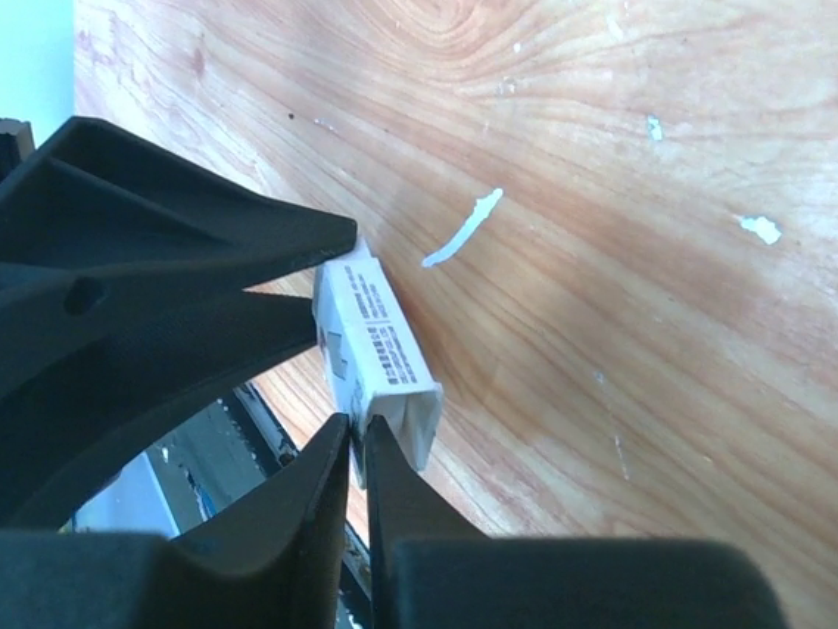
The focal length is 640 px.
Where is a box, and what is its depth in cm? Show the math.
Location: (383, 341)
Edges: (324, 266), (423, 470)
Apparent span = √((423 - 324)² + (470 - 266)²) = 227 px
Actual span ≈ 6.1 cm
Depth = focal length × actual span / apparent span = 640 × 6.1 / 227 = 17.2 cm
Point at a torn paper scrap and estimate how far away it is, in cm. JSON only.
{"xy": [464, 233], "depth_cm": 15.6}
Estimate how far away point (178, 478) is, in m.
0.379
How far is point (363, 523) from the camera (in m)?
0.084
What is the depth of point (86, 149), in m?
0.161
